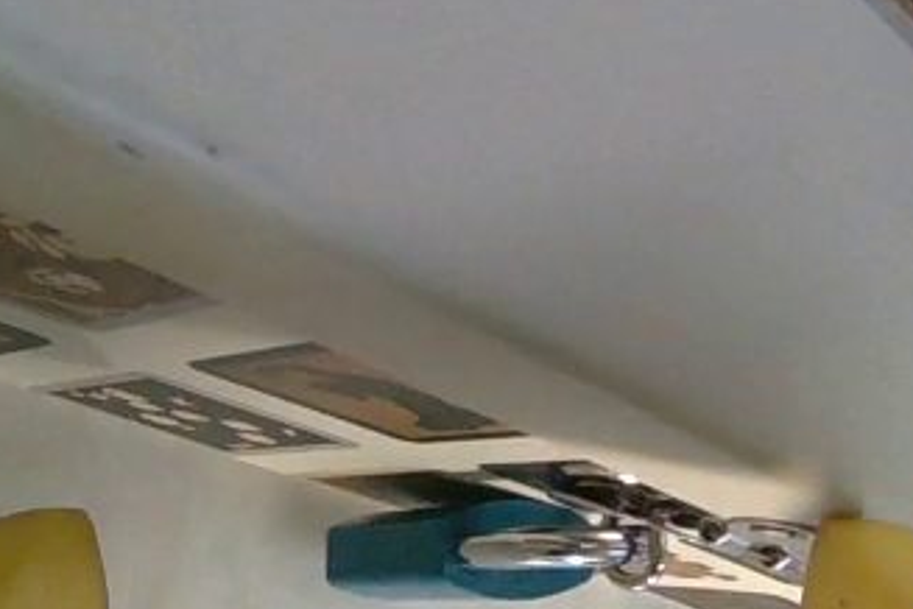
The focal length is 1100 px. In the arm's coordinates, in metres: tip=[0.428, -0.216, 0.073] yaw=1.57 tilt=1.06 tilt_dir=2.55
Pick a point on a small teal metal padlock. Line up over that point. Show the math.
Small teal metal padlock: pixel (431, 551)
Where the gripper would land: (130, 570)
Offset right in the image ≈ 0.022 m
Offset up in the image ≈ 0.003 m
Image right, in the arm's axes = (cos(yaw), sin(yaw)) = (cos(1.57), sin(1.57)) = (0.001, 1.000)
Image up, in the arm's axes = (-sin(yaw), cos(yaw)) = (-1.000, 0.001)
Move = offset right · image right + offset up · image up = 0.022 · (0.001, 1.000) + 0.003 · (-1.000, 0.001) = (-0.003, 0.022) m
New position = tip + move = (0.428, -0.216) + (-0.003, 0.022) = (0.425, -0.194) m
Distance to move = √((-0.003)² + 0.022²) = 0.022 m
Already lined up (within 0.02 m)? 0.022 ≥ 0.02, so no
